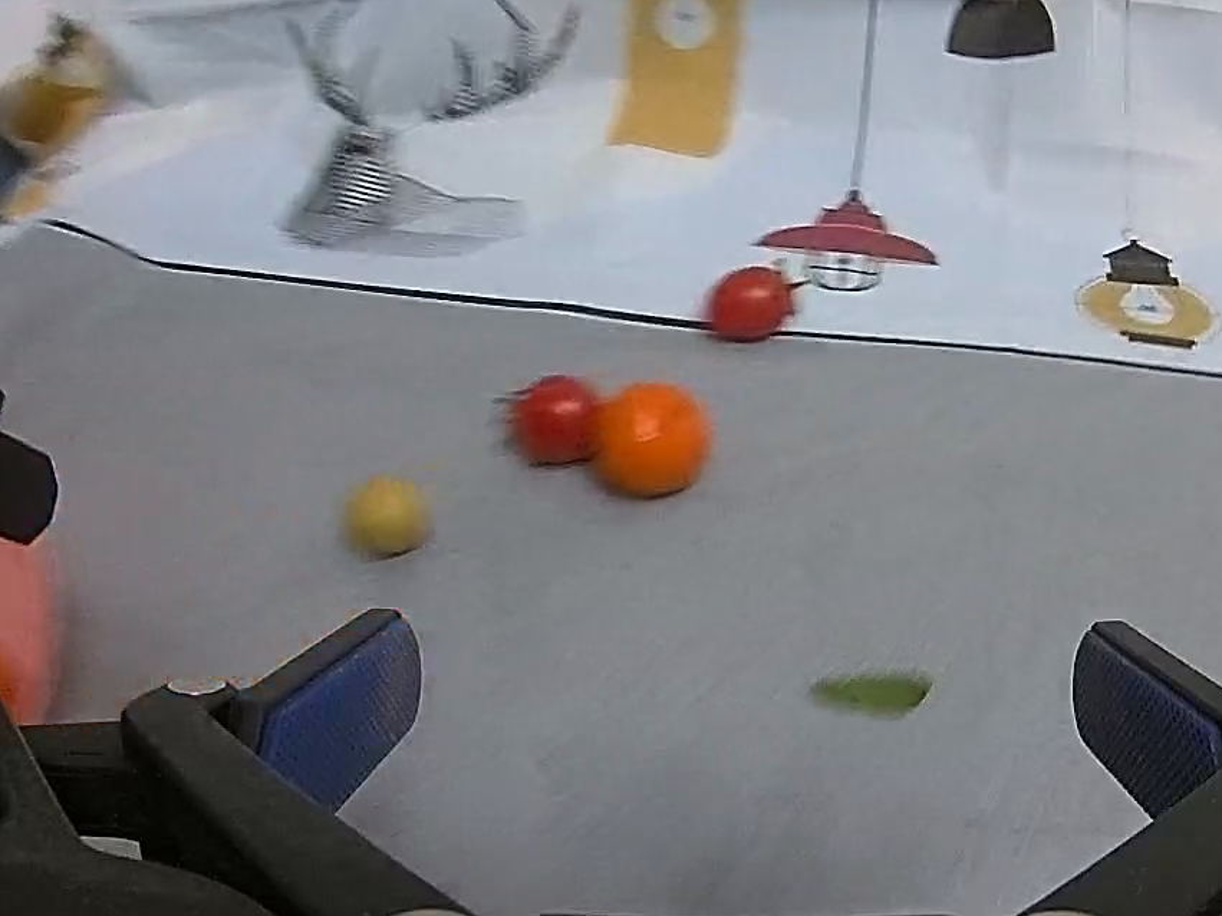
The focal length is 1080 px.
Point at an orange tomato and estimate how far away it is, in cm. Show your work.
Pixel: (651, 427)
Opposite edges: (596, 440), (710, 440)
Span in pixels = 710 - 596 = 114 px
Real span ≈ 3.8 cm
Depth = focal length × real span / span in pixels = 1080 × 3.8 / 114 = 36.0 cm
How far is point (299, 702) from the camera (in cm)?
9.6
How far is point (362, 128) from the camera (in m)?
0.54
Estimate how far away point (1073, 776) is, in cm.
27.4
